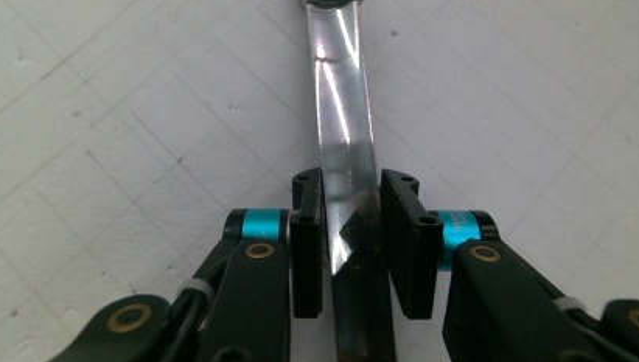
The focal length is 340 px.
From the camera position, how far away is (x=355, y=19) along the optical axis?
0.311ft

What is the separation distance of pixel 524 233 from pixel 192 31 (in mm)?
136

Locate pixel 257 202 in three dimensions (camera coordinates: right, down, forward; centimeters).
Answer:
(-2.0, 0.7, 11.1)

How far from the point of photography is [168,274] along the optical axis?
106 millimetres

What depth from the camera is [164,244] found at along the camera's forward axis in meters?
0.108

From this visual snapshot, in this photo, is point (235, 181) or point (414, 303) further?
point (235, 181)

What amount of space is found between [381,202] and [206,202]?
58mm

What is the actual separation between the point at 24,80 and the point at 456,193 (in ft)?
0.504

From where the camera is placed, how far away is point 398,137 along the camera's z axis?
0.383 feet

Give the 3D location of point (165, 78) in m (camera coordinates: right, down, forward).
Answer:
(-0.054, -0.036, 0.118)

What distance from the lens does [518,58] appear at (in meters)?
0.124

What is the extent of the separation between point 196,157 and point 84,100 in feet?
0.147

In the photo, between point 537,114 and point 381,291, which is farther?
point 537,114

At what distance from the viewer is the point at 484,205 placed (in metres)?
0.113

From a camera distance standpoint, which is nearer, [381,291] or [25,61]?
[381,291]

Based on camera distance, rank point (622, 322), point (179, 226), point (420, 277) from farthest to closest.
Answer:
point (179, 226)
point (420, 277)
point (622, 322)

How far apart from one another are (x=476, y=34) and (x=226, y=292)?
125mm

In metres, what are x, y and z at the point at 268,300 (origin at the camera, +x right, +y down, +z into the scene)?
(-0.008, 0.019, 0.055)

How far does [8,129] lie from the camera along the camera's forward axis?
0.113 m

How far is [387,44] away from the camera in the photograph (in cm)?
12.3

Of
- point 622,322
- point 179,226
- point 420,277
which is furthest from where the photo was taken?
point 179,226

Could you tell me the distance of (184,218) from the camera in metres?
0.109

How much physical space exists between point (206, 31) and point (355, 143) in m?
0.075
